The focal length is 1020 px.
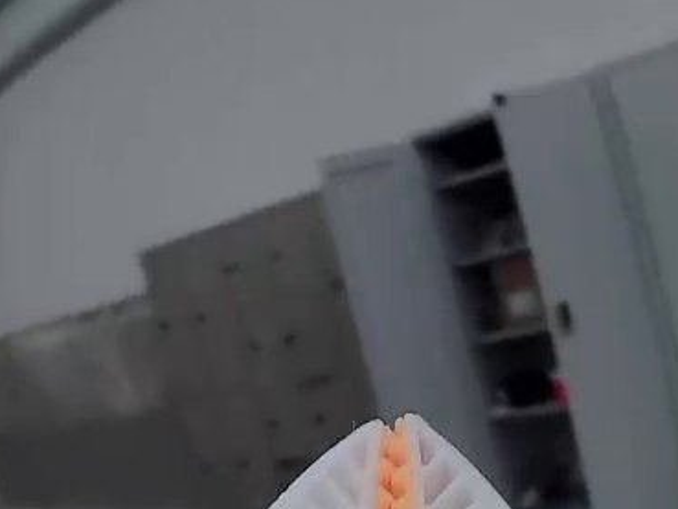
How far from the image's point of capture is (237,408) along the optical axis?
5784 millimetres

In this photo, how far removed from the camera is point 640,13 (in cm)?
403.4

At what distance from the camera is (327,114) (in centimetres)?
526.1

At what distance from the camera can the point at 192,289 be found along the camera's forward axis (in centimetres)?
590.3

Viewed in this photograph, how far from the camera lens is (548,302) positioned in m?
3.823

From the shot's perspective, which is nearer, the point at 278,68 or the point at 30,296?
the point at 278,68

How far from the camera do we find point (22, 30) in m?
6.894

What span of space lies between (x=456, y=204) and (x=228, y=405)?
6.345 ft

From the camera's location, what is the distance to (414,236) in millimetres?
4668

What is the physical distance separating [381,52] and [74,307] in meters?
3.192

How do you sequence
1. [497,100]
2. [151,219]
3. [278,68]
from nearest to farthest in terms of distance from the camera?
[497,100] < [278,68] < [151,219]

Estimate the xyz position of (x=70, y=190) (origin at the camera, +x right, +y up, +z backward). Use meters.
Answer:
(-1.867, 0.452, -6.849)

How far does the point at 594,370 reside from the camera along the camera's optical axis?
385.1cm

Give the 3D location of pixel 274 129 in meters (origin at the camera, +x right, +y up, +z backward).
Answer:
(-0.349, 0.676, -5.485)

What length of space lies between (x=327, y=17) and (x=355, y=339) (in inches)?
65.44

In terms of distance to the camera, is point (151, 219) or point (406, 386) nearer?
point (406, 386)

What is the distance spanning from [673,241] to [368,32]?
1.949m

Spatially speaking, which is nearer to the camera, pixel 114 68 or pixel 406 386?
pixel 406 386

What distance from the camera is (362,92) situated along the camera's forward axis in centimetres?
508.1

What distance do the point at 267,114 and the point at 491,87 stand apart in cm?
143.0

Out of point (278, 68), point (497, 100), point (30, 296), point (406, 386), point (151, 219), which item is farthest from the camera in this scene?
point (30, 296)

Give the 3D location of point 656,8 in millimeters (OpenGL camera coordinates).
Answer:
(1324, 1042, -3982)

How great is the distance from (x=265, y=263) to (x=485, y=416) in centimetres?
149.6
